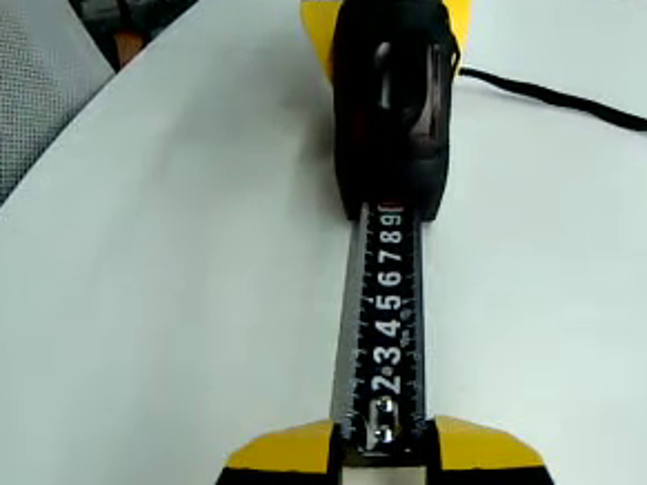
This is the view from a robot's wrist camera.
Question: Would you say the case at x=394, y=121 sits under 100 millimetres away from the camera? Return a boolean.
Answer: False

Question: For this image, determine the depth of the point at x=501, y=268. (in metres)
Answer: Approximately 0.172 metres.

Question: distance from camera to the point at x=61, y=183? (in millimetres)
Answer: 239 millimetres, roughly.

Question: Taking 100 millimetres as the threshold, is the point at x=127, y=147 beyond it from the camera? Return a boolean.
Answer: True

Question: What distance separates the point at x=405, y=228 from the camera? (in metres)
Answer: Maybe 0.172 metres.

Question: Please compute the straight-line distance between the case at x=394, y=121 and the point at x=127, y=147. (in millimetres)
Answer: Roughly 170 millimetres.

